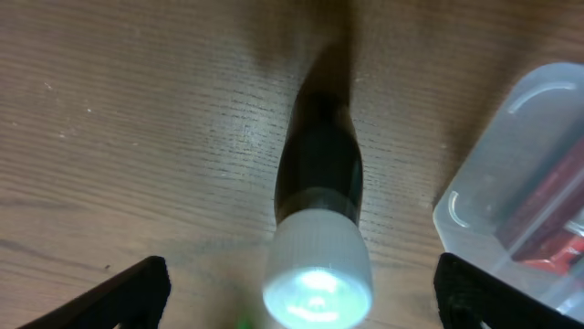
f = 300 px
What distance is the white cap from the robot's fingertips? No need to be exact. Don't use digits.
one inch

